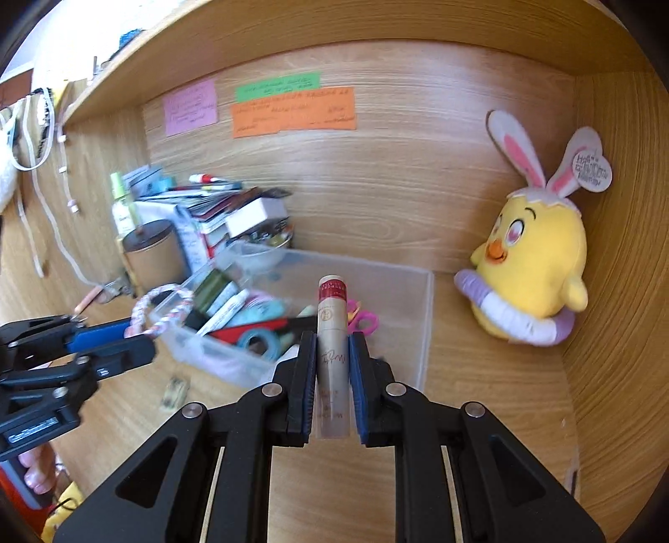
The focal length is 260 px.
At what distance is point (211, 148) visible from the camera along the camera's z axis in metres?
0.393

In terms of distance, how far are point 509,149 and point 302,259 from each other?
29.8 cm

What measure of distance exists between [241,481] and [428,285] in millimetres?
240

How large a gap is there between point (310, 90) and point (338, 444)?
42.3 centimetres

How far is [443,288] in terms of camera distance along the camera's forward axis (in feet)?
1.174

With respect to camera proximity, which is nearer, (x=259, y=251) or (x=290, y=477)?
(x=290, y=477)

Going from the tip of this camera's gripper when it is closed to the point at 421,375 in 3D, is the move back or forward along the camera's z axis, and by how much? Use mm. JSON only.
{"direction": "forward", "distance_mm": 33}

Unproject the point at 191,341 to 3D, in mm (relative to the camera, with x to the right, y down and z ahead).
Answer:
(-130, 60, 213)

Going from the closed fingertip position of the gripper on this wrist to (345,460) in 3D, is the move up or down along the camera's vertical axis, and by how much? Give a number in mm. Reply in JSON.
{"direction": "down", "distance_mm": 115}

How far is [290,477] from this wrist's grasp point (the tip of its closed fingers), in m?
0.135

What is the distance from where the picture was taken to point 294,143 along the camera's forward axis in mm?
352

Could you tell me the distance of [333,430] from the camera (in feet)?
0.316

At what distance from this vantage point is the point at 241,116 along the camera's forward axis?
1.130 feet

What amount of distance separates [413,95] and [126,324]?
15.08 inches

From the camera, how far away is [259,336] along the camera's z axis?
0.237 metres

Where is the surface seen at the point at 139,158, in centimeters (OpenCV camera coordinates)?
(-42.2, -26.4, 41.1)

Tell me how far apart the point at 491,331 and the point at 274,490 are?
0.895 feet

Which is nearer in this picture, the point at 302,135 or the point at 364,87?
the point at 364,87

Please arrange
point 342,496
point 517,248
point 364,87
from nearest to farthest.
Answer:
point 342,496 < point 517,248 < point 364,87

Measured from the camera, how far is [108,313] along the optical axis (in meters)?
0.331

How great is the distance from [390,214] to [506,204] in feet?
0.567

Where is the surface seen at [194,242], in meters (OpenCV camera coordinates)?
(-0.216, -0.056, 0.371)

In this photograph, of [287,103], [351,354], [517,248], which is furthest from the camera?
[287,103]

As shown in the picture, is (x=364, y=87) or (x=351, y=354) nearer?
(x=351, y=354)

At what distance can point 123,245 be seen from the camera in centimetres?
29.0

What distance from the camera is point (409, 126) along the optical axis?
288 mm

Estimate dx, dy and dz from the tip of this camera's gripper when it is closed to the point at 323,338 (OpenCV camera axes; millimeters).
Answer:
(-4, -8, -11)
